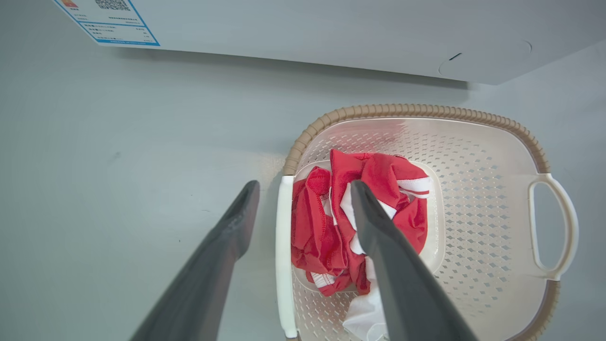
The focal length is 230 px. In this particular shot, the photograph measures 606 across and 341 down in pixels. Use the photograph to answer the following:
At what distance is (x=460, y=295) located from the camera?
0.26 metres

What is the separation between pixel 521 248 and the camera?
0.23 metres

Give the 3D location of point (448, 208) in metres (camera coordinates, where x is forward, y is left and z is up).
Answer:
(0.295, -0.186, -0.034)

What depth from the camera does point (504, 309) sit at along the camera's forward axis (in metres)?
0.22

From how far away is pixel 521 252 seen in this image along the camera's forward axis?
0.755 feet

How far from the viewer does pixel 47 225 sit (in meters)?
0.23

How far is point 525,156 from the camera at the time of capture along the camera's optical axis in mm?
225

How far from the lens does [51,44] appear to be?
0.23 meters

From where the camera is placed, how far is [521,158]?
0.23m

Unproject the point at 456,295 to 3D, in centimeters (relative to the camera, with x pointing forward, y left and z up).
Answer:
(26.3, -17.8, -13.3)

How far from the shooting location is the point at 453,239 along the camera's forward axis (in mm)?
287
